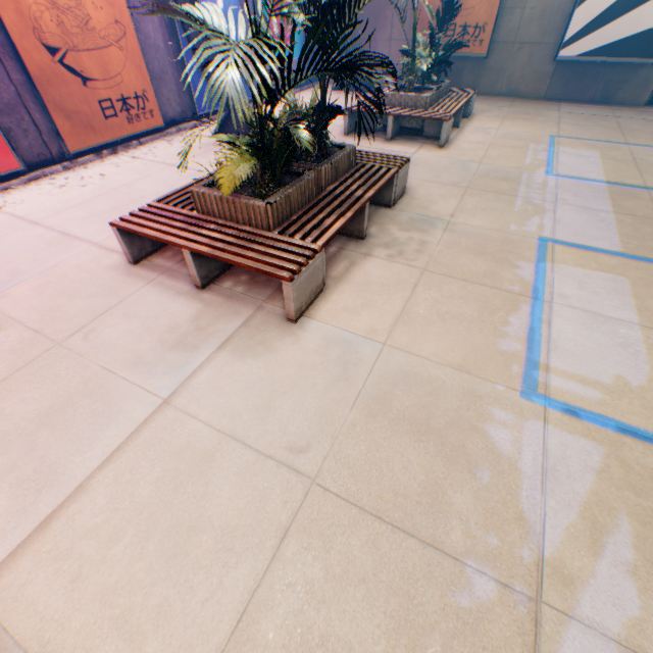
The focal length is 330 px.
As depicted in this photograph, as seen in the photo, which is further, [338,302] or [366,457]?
[338,302]

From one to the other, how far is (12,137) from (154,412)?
717cm

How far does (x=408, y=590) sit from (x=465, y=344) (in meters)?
2.18

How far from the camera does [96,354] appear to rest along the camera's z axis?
3.29 meters

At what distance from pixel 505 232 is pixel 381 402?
3747mm

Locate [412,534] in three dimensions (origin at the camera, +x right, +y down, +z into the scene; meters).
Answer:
(0.57, 1.36, 2.14)

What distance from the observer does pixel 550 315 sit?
364cm

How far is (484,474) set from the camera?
94.9 inches

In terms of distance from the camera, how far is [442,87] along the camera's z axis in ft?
29.3

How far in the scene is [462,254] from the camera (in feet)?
14.9

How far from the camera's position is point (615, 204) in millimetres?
5633

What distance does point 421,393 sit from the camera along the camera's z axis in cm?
292

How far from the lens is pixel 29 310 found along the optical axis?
379 cm

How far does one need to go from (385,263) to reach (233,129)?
6.75 metres

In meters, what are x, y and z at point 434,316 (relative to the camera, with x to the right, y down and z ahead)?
(1.20, -0.11, 3.64)

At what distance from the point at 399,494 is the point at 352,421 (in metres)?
0.64

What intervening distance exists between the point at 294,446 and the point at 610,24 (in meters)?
14.8

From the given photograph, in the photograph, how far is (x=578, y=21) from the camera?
981cm

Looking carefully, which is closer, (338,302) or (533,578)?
(533,578)

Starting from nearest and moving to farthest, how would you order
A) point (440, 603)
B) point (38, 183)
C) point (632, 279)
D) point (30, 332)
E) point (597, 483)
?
point (440, 603) → point (597, 483) → point (30, 332) → point (632, 279) → point (38, 183)

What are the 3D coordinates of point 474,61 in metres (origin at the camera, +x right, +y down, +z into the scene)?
(5.48, -9.78, 12.06)

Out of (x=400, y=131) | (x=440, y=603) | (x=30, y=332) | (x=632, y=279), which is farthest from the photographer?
(x=400, y=131)

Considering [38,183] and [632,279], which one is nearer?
[632,279]
